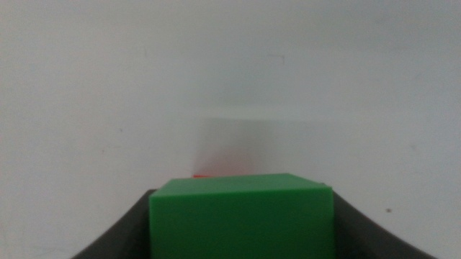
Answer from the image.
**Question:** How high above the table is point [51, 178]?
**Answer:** about 0.0 inches

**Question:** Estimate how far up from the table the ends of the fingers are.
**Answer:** about 5.2 inches

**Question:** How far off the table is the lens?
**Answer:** about 10.0 inches

